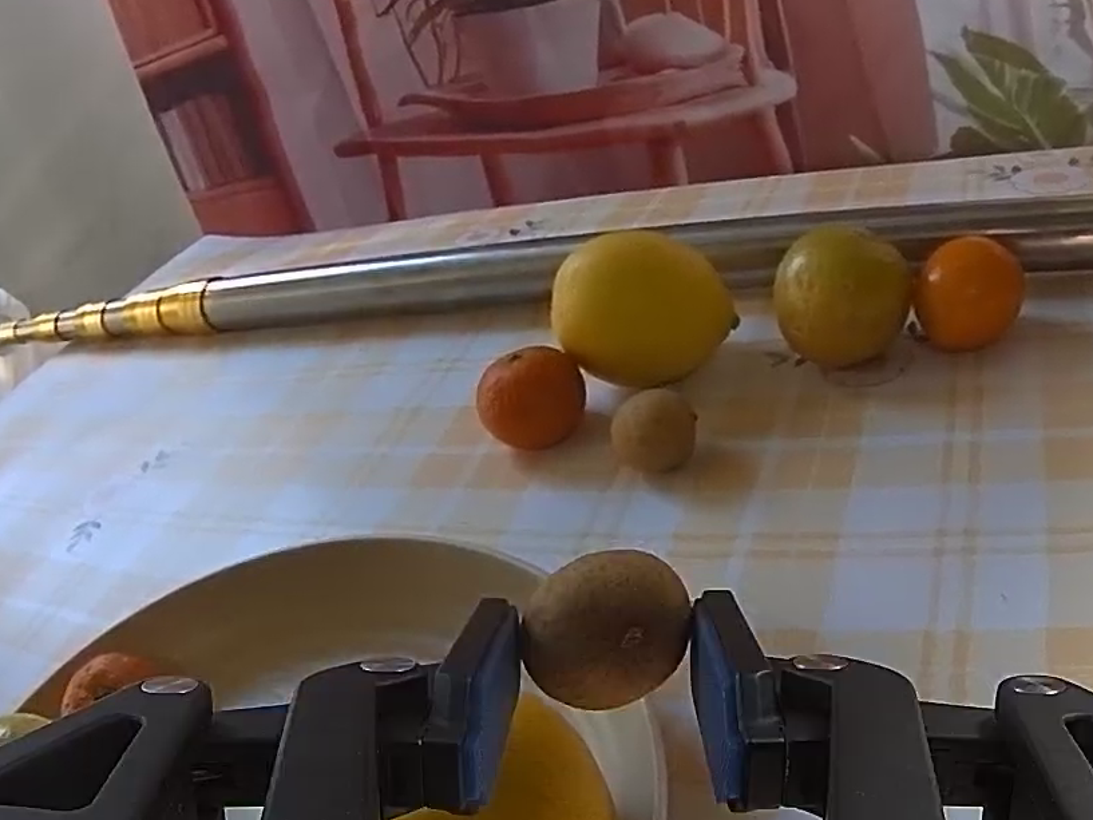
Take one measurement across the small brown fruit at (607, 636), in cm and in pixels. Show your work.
Real size: about 2.4 cm
Endpoints: (607, 550), (607, 710)
Size in pixels = 710 - 550 = 160 px
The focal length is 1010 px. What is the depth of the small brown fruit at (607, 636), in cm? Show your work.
Depth = focal length * real size / size in pixels = 1010 * 2.4 / 160 = 15.2 cm
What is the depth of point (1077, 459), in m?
0.269
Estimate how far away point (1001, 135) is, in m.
0.739
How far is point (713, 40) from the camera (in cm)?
79.4
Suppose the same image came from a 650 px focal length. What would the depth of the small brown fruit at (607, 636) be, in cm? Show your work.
Depth = focal length * real size / size in pixels = 650 * 2.4 / 160 = 9.8 cm
